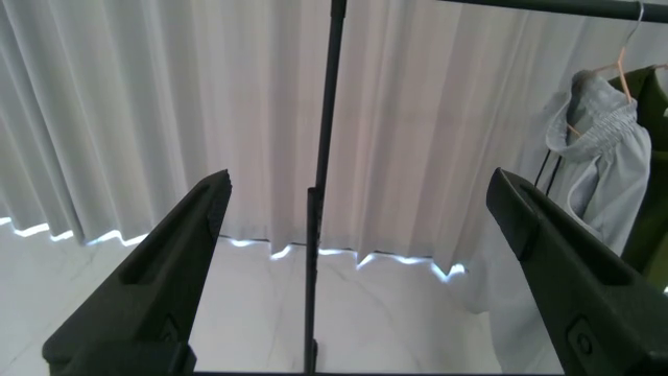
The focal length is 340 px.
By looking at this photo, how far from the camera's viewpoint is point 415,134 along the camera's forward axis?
1.37 m

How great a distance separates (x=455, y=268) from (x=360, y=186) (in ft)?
2.06

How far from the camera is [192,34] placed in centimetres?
120.6

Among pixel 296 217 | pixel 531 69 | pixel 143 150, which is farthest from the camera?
pixel 296 217

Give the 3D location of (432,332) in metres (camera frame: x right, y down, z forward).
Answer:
(0.394, 0.558, 1.322)

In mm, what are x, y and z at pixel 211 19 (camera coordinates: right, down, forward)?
(-422, -599, 1172)

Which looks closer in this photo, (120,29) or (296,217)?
(120,29)

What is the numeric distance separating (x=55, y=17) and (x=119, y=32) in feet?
0.71

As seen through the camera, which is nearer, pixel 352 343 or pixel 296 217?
pixel 352 343

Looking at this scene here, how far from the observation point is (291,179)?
152.4 centimetres

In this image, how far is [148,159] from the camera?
1406 millimetres

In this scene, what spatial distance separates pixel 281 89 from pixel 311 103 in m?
0.13

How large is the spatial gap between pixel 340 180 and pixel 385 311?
588 mm

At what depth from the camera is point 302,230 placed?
1.67 m

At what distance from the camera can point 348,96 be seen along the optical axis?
52.17 inches

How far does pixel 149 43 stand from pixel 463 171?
51.11 inches

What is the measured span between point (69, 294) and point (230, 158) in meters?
0.82

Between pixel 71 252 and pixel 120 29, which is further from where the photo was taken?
pixel 71 252

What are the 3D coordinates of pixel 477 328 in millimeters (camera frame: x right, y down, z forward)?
(585, 556, 1354)

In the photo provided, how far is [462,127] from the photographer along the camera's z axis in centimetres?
132.8

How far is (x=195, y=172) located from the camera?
1474 mm

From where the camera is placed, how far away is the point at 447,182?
146.4cm

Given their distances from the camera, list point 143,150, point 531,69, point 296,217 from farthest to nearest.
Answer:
point 296,217
point 143,150
point 531,69
